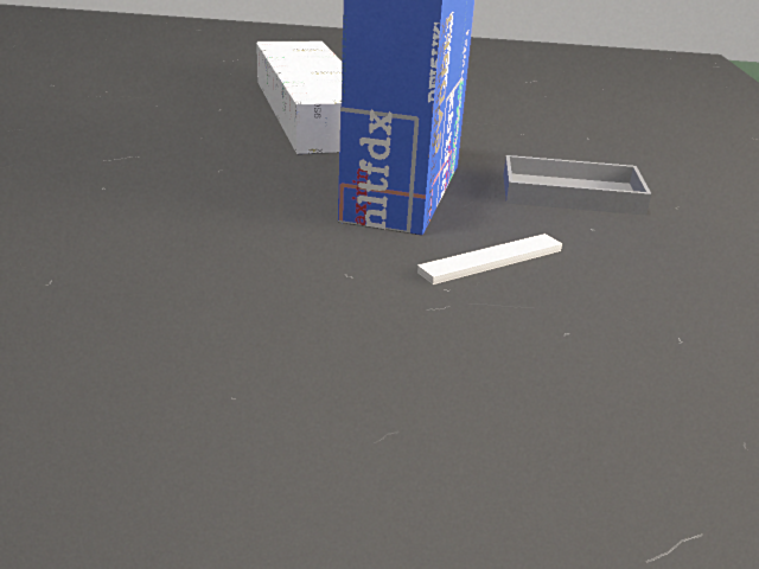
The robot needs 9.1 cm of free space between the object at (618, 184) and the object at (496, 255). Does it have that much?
nope
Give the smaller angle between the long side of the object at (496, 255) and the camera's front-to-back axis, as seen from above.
~57°
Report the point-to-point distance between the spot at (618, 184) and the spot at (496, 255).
~13.5 cm
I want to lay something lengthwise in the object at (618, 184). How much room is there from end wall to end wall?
~7.2 cm
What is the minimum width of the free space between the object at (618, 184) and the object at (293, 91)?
~8.1 cm
